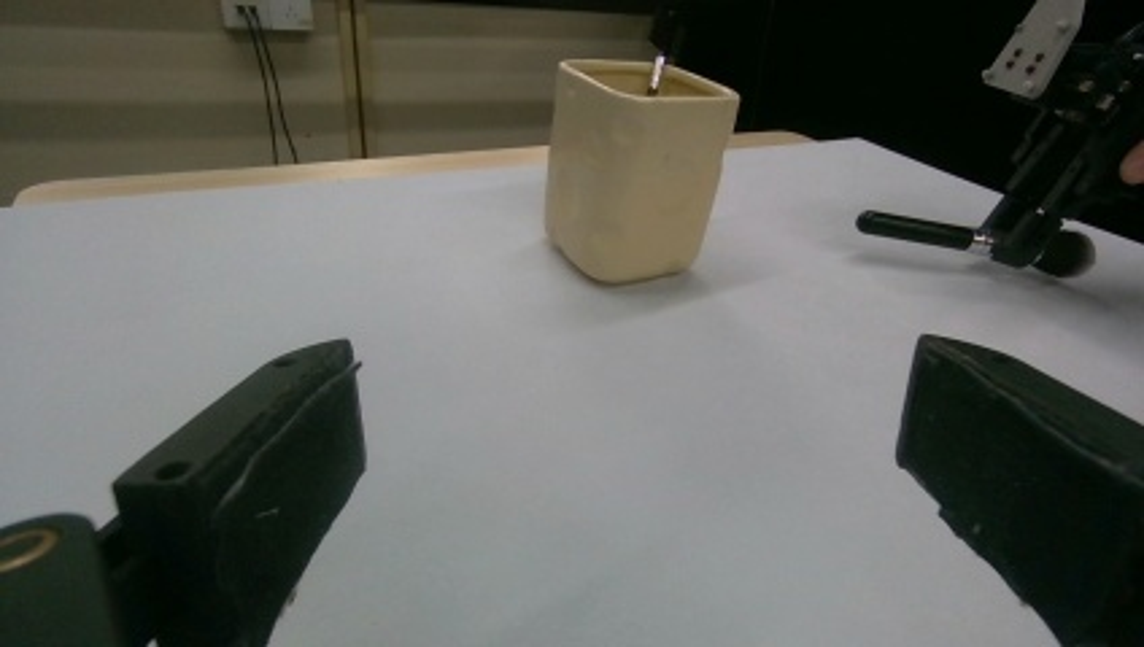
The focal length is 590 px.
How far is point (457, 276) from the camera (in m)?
0.334
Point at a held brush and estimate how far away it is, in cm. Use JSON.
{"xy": [921, 227], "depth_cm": 39.9}
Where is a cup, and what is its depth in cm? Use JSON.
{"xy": [640, 168], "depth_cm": 29.7}
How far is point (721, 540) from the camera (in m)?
0.205
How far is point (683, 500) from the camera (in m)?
0.219
